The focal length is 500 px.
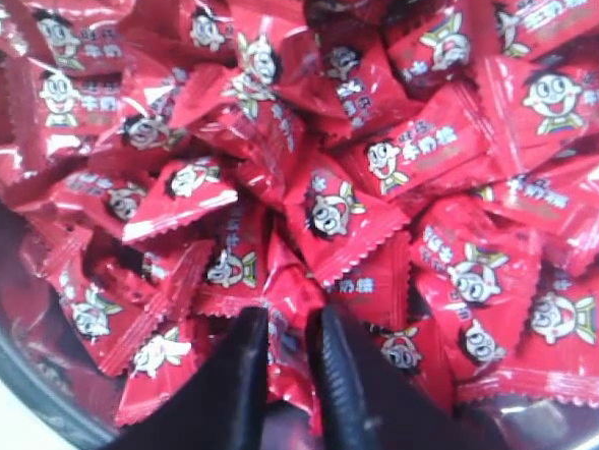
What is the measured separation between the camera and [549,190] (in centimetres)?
12.3

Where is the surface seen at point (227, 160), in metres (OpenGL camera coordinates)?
(-0.020, 0.018, -0.136)

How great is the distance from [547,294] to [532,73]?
0.177 ft

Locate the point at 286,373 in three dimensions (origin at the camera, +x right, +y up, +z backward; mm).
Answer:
(-4, -41, -142)

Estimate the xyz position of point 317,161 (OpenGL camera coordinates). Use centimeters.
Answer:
(0.5, 1.8, -14.1)

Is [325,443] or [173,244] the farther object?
[173,244]

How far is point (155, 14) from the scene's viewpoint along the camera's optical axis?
0.13 m

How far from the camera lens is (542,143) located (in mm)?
121

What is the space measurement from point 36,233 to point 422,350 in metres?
0.12

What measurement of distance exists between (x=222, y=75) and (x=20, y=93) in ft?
0.19

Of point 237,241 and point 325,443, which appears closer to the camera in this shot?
point 325,443

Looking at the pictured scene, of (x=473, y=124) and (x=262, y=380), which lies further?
(x=473, y=124)

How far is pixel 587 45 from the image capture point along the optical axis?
0.404ft

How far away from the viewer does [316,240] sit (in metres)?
0.14

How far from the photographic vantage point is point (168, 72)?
0.13 metres

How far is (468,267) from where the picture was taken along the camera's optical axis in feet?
0.41

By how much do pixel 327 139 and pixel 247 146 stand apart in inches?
1.01

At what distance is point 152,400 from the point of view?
0.14 meters

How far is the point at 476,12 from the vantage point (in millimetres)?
121

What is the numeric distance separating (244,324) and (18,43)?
10.2cm

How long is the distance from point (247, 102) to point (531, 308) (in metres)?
0.09
